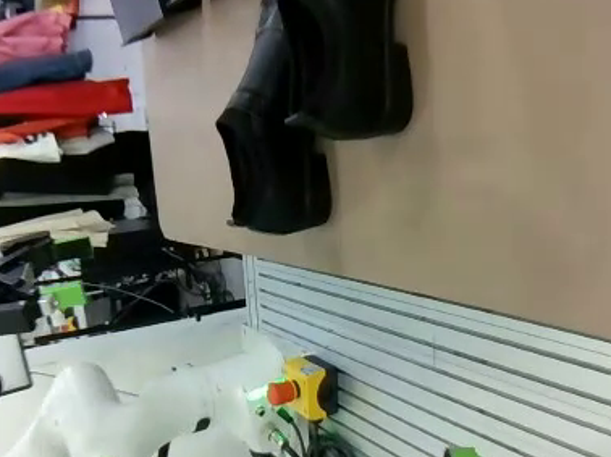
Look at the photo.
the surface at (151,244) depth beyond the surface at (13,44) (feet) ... 3.9
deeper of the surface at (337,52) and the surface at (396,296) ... surface at (396,296)
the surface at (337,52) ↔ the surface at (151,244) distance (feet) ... 9.1
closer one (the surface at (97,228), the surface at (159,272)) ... surface at (97,228)
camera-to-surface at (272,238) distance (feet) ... 2.4
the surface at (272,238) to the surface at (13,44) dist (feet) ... 5.5
